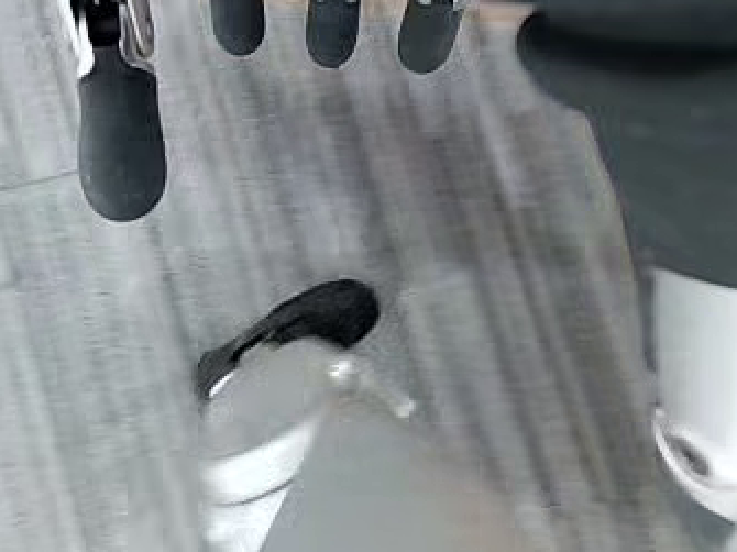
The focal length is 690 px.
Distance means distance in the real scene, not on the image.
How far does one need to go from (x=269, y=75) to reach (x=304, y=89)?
37mm

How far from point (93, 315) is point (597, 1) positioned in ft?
1.965

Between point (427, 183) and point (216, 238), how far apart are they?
0.706 feet

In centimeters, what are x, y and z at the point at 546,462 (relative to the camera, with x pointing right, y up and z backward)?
(16.7, -17.7, -70.3)

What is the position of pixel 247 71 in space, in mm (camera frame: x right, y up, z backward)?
(-116, 197, -636)

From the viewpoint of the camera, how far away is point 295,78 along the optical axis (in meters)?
0.649

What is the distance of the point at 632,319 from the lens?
0.739 metres

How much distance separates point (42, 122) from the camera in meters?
0.584

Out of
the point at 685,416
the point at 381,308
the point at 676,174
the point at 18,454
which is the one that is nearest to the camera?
the point at 676,174

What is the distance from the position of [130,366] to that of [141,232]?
12.0 cm

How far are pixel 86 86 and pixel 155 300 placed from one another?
50.9 cm

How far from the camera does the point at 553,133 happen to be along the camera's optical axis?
0.724 meters

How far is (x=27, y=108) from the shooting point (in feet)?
1.904

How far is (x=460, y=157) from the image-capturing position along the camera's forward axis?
69.4 centimetres

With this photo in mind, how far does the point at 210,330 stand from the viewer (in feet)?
2.025

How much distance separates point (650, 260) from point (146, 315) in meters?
0.578

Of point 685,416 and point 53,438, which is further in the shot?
point 53,438

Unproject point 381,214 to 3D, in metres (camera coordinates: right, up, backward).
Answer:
(0.012, 0.060, -0.667)

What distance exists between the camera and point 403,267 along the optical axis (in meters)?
0.671

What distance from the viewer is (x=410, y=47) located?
0.572 ft

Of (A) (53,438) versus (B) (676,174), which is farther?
(A) (53,438)

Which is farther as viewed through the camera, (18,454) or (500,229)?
(500,229)

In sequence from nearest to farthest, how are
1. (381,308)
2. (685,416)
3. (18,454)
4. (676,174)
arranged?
(676,174)
(685,416)
(18,454)
(381,308)
